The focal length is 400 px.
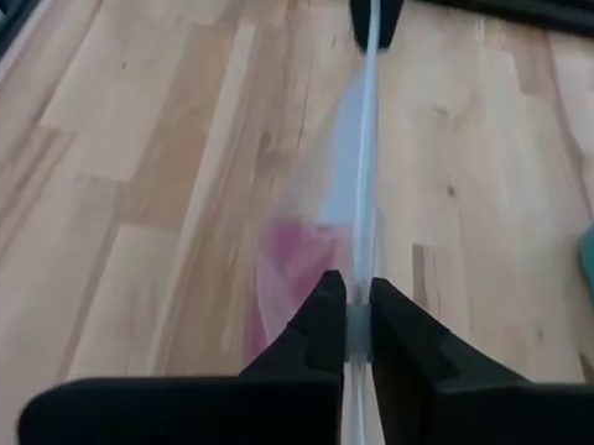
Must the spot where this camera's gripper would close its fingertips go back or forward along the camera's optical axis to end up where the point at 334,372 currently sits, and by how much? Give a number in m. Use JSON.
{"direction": "back", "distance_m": 0.049}

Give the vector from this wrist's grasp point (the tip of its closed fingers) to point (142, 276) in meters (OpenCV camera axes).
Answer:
(-0.122, 0.018, 0.172)

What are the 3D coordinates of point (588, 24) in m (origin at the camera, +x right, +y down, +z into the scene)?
(0.359, -0.245, 0.469)

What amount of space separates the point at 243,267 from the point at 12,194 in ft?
0.562

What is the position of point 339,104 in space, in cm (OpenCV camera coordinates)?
(4.1, -11.1, 37.5)

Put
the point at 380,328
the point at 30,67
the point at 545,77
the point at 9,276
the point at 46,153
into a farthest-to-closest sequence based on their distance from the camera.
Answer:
the point at 545,77 > the point at 30,67 > the point at 46,153 > the point at 9,276 > the point at 380,328

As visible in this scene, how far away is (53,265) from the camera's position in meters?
0.276

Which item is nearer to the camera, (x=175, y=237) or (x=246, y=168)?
(x=175, y=237)

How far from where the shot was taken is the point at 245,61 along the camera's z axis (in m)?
0.384

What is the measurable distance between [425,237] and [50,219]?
0.280 m

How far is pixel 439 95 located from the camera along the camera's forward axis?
15.71 inches

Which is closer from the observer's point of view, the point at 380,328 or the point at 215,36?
the point at 380,328

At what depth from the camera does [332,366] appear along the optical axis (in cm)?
6.1

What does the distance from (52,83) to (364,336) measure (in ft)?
1.182

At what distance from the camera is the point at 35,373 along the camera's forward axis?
0.246m

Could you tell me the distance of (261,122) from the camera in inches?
13.89

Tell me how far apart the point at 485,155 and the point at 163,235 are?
29.5cm

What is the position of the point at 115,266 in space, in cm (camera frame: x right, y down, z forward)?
(-12.4, 3.0, 28.1)

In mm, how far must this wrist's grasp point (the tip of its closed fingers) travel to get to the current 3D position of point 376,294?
16

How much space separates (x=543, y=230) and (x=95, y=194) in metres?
0.369

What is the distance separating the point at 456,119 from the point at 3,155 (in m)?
0.387

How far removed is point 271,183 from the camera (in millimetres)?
327

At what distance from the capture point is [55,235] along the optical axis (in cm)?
28.5

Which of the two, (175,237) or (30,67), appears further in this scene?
(30,67)

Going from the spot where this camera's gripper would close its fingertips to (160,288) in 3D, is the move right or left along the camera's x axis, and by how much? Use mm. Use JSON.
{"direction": "left", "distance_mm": 109}

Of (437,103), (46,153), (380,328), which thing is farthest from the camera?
(437,103)

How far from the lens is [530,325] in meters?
0.299
